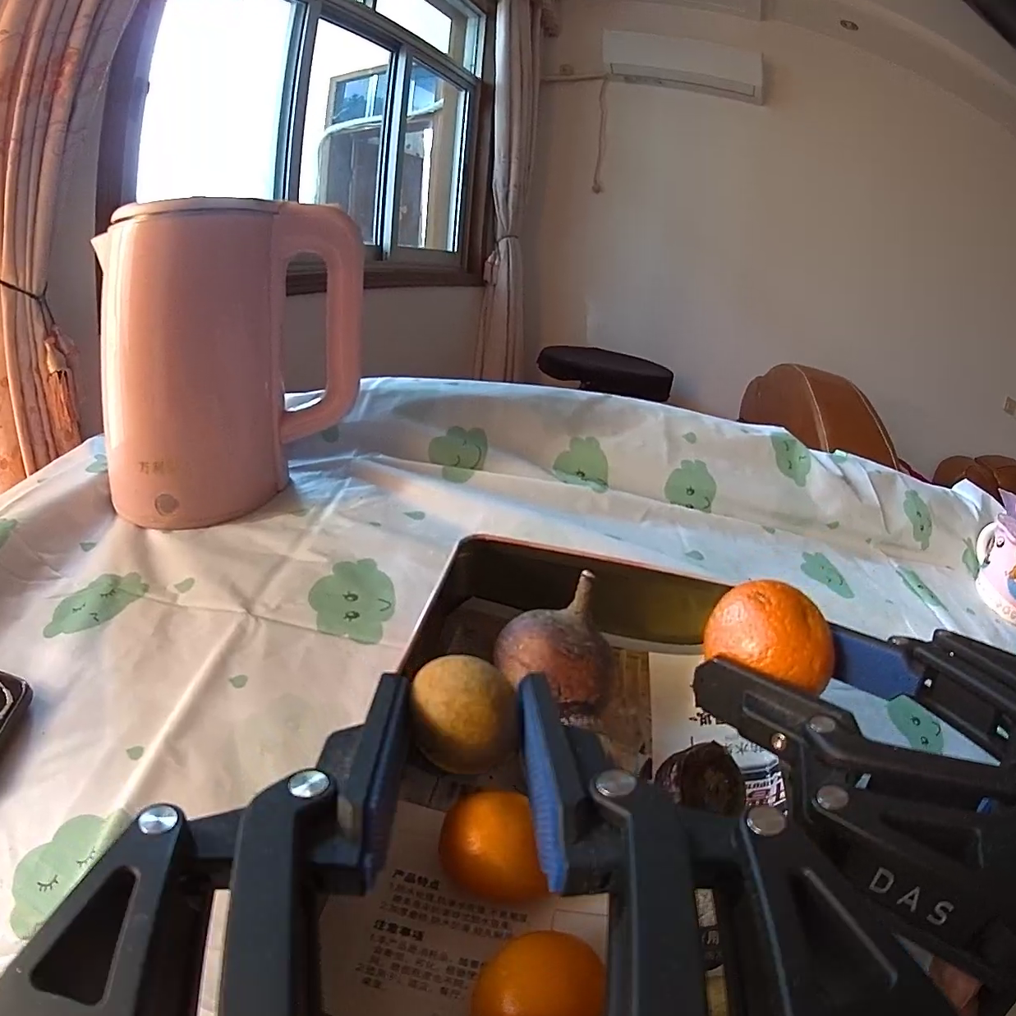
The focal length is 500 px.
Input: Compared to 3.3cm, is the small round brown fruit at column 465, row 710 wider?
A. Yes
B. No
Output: B. No
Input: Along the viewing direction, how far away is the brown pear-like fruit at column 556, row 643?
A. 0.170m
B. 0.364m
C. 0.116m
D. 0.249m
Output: A. 0.170m
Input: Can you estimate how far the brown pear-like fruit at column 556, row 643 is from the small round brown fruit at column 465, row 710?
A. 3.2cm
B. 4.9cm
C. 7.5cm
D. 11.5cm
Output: C. 7.5cm
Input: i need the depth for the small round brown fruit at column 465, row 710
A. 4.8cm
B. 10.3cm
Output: B. 10.3cm
